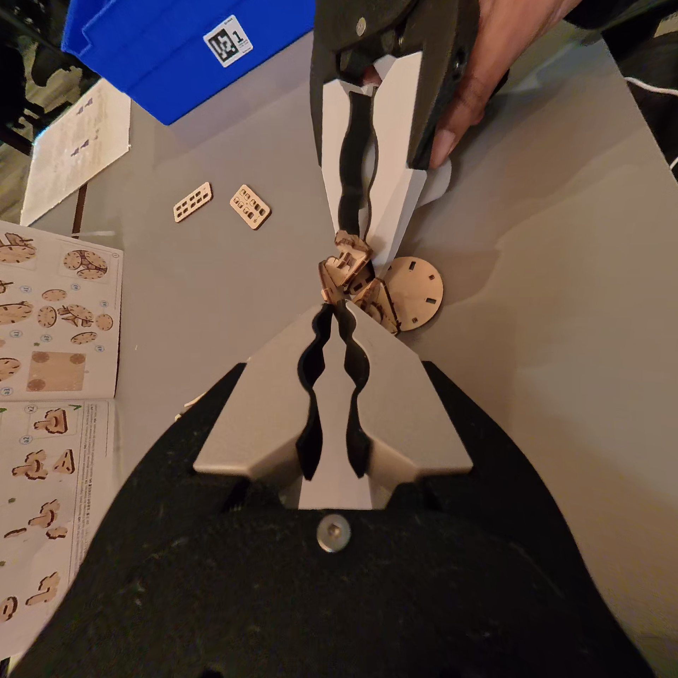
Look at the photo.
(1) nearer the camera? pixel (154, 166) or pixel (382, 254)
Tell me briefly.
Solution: Pixel (382, 254), I think.
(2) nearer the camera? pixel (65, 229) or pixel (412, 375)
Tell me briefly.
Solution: Pixel (412, 375), I think.
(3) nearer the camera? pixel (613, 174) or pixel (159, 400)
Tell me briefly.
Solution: Pixel (613, 174), I think.
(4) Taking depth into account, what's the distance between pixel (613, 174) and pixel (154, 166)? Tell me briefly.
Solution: 45.8 centimeters
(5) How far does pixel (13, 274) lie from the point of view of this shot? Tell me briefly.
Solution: Approximately 27.3 centimeters.
